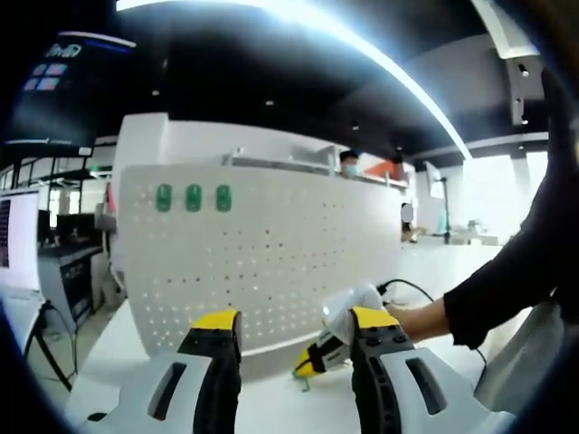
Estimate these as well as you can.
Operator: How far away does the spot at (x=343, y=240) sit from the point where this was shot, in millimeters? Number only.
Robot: 431
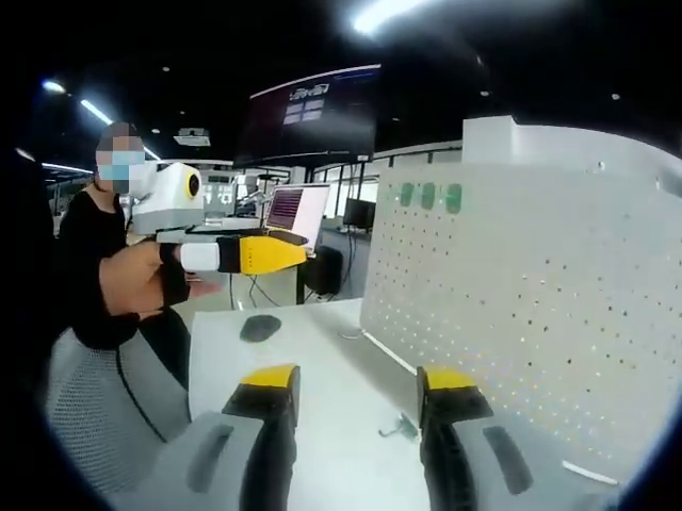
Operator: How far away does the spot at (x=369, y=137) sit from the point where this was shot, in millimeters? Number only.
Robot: 557
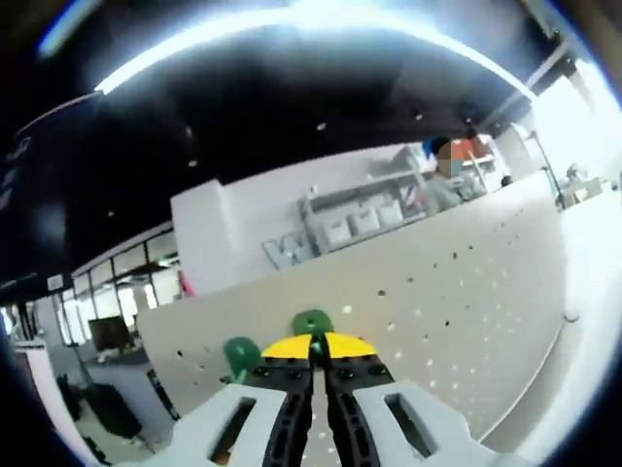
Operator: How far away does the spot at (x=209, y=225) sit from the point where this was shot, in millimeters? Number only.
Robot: 2328
